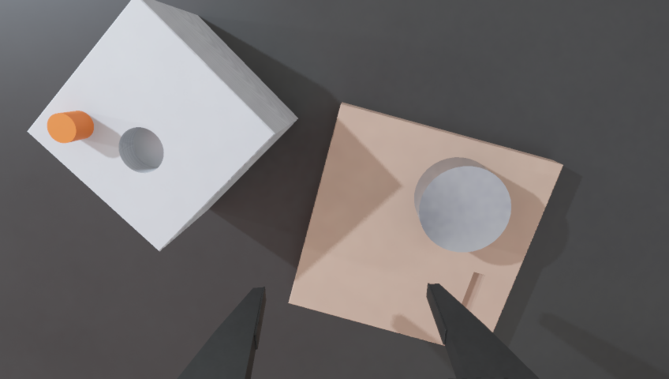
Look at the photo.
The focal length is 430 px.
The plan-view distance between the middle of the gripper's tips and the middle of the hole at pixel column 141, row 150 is 0.110 metres.
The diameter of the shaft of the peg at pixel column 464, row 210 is 0.045 metres.
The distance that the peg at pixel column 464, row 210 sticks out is 0.023 metres.
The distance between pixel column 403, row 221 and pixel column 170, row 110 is 0.133 metres.
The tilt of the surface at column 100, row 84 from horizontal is 0 deg.
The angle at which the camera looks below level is 74 deg.
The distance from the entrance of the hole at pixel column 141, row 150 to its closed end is 0.013 metres.
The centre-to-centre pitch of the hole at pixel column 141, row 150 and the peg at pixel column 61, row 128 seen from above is 0.028 metres.
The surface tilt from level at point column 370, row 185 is 0 deg.
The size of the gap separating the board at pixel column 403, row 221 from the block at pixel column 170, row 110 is 0.022 metres.
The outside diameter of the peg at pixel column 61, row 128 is 0.012 metres.
